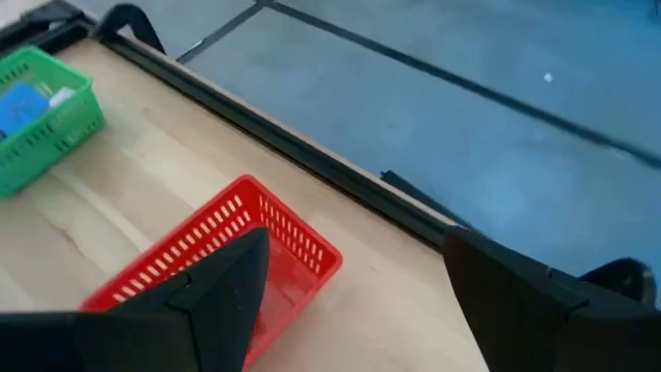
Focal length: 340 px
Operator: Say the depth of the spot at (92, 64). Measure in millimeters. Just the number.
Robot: 445
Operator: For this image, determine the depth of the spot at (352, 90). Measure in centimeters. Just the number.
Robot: 160.2
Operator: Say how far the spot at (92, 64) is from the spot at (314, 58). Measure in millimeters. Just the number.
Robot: 1396
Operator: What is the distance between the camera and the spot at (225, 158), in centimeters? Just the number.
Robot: 36.2
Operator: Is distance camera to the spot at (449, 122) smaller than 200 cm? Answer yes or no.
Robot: Yes.
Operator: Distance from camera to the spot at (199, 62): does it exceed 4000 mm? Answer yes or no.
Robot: No.
